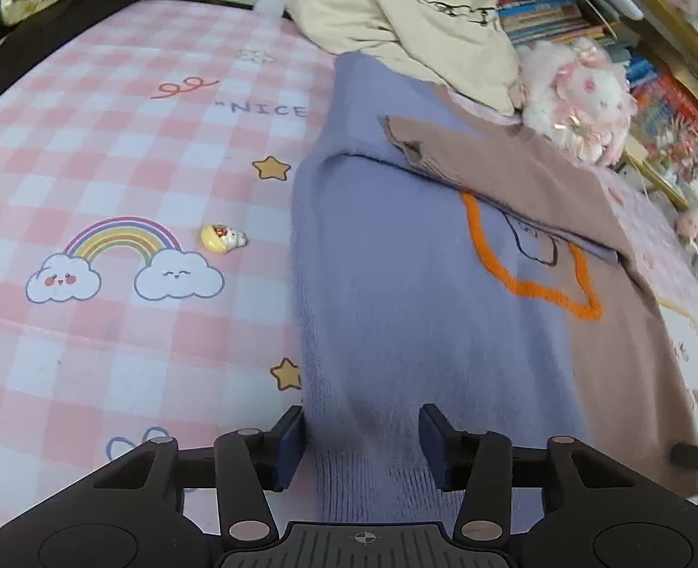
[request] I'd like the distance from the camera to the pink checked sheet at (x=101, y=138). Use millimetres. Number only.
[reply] 222
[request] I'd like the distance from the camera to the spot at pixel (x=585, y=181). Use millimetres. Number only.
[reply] 425
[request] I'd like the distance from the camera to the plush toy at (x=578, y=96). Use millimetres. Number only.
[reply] 448
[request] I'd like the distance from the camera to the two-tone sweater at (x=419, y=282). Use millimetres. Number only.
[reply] 230
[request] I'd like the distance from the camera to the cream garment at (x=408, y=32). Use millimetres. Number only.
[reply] 437
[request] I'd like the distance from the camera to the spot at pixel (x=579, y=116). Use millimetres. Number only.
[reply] 469
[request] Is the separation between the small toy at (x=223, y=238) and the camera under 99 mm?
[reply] no
